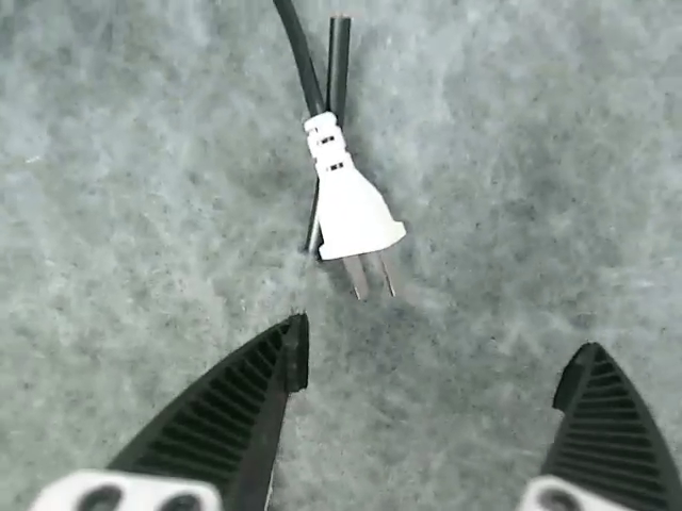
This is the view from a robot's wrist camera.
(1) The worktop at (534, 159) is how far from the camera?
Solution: Approximately 0.150 m.
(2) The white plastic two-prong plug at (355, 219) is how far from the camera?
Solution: Approximately 0.128 m.
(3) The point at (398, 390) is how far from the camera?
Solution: Approximately 0.149 m.
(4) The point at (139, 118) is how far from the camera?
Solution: Approximately 0.132 m.
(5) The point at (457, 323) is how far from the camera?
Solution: Approximately 0.150 m.
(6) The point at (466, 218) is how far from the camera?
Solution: Approximately 0.148 m.
